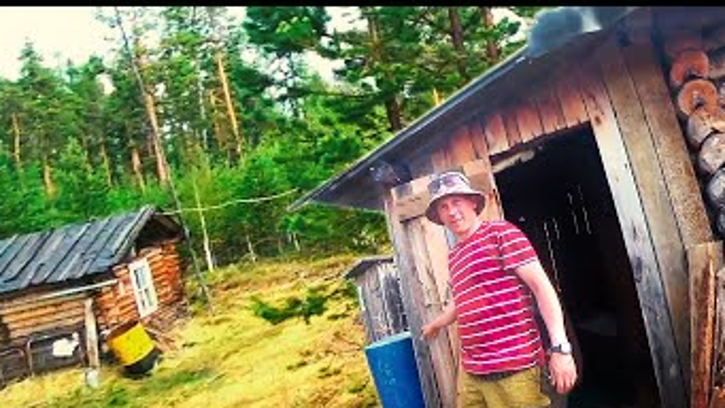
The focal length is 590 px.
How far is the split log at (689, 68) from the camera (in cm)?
274.6
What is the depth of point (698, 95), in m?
2.738
